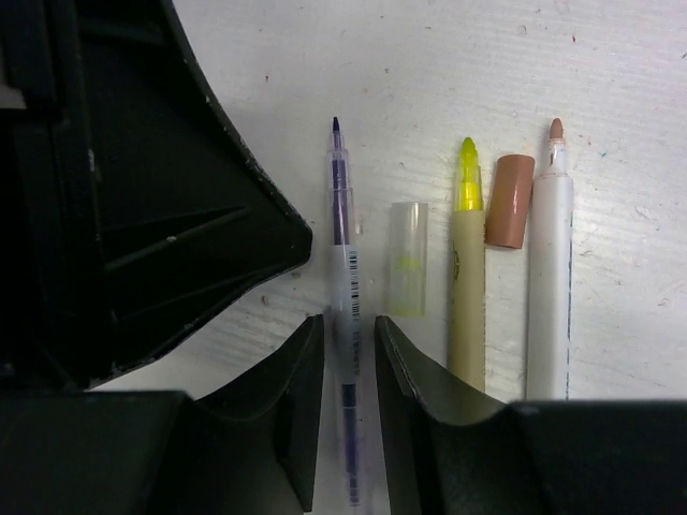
Q: how long is the cap at (511, 190) actually, not in the image
In cm, please.
A: approximately 3.1 centimeters
Q: need width of the cap at (511, 190)
In cm, please.
A: approximately 1.1 centimeters
Q: Give me the depth of the pen barrel at (466, 349). In cm, please.
A: approximately 14.1 centimeters
Q: How far is the cap at (511, 190) located from the pen barrel at (466, 349) in cm?
A: approximately 5.4 centimeters
Q: please estimate depth for the cap at (511, 190)
In cm, please.
A: approximately 13.7 centimeters
